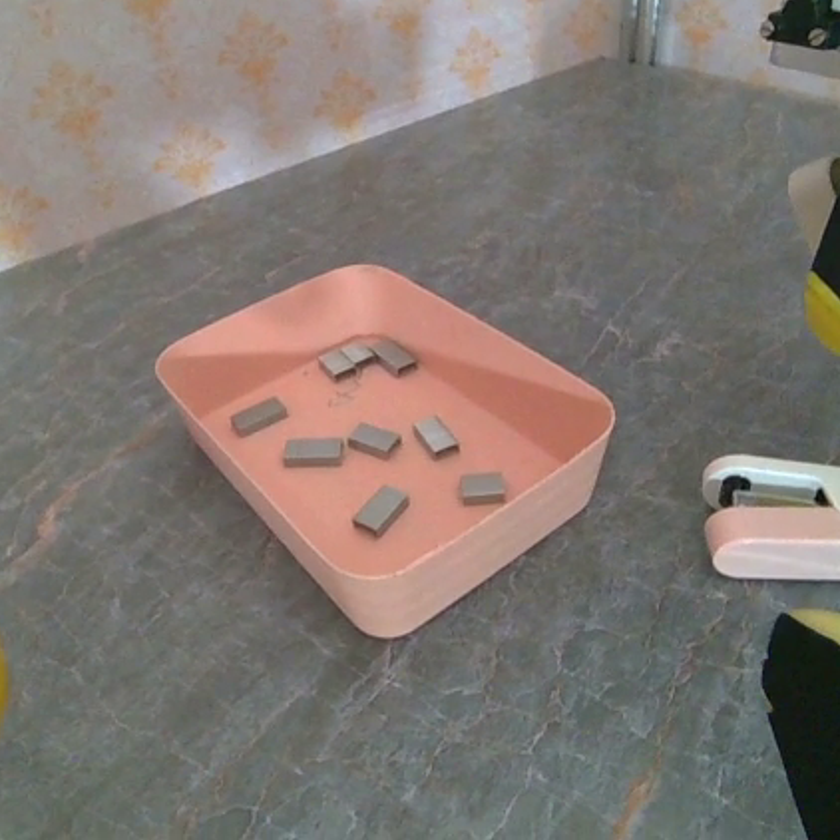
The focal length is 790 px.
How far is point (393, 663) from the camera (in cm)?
27.3
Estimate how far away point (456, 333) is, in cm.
37.2
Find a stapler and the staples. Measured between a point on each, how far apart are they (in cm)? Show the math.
Stapler: at (807, 518), depth: about 27.2 cm
Staples: at (375, 440), depth: about 35.6 cm
Difference in the image plane: about 15.1 cm
Depth difference = 35.6 - 27.2 = 8.4 cm
Total distance = sqrt(difference in the image plane^2 + depth difference^2) = sqrt(15.1^2 + 8.4^2) = 17.3 cm
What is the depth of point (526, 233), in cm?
51.2
